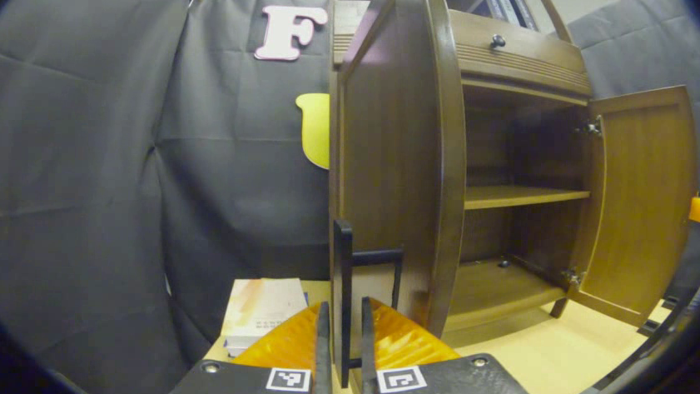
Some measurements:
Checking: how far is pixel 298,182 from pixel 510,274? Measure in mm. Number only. 789
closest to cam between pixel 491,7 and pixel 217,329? pixel 491,7
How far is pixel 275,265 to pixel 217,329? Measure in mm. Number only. 428
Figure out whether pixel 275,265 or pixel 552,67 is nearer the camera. pixel 552,67
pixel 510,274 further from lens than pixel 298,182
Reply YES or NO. NO.
